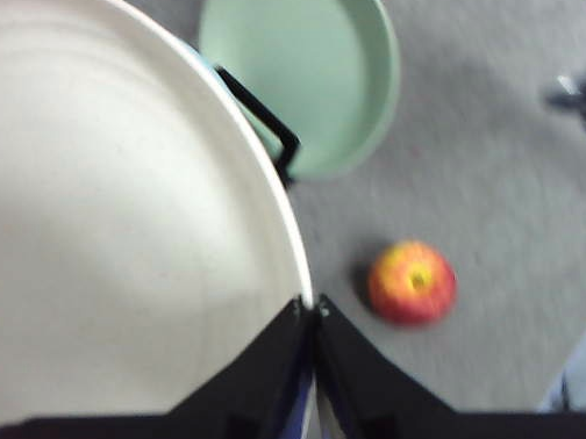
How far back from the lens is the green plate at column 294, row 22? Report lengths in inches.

18

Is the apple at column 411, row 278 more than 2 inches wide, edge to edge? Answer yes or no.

yes

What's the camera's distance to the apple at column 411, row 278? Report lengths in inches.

17

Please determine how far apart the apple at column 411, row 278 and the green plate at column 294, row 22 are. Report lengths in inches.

9

